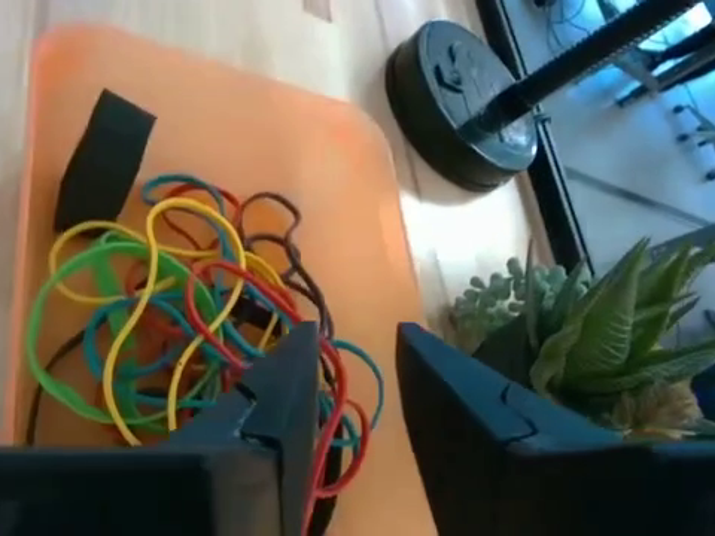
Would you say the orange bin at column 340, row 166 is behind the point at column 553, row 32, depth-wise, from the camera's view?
No
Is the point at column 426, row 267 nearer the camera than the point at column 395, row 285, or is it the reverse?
The point at column 395, row 285
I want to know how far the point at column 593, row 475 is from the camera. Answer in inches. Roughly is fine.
2 inches
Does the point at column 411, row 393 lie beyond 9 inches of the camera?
No
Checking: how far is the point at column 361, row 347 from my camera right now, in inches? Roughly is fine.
8 inches
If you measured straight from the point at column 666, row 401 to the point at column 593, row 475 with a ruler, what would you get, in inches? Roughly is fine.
7 inches
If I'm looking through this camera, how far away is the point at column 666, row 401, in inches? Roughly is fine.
8 inches
